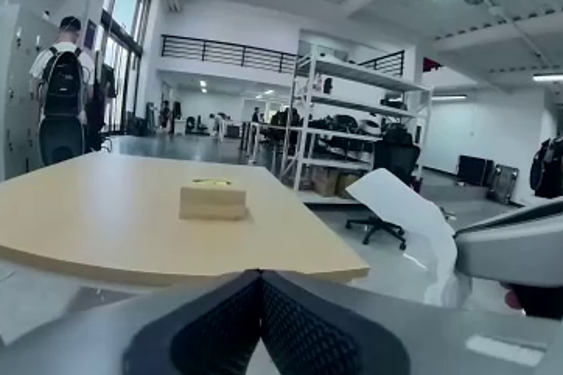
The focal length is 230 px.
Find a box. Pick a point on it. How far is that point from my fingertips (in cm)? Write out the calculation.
Where the fingertips would meet: at (274, 268), depth: about 11.0 cm
Box: at (213, 203), depth: about 55.2 cm
Ahead = object depth - fingertip depth = 55.2 - 11.0 = 44.2 cm
Right of the fingertips: about -11.5 cm
Down from the fingertips: about 4.9 cm
Distance = sqrt(ahead^2 + right^2 + down^2) = sqrt(44.2^2 + (-11.5)^2 + 4.9^2) = 45.9 cm
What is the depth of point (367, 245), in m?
2.077
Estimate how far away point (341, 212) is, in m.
2.819
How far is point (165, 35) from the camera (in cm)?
463.6
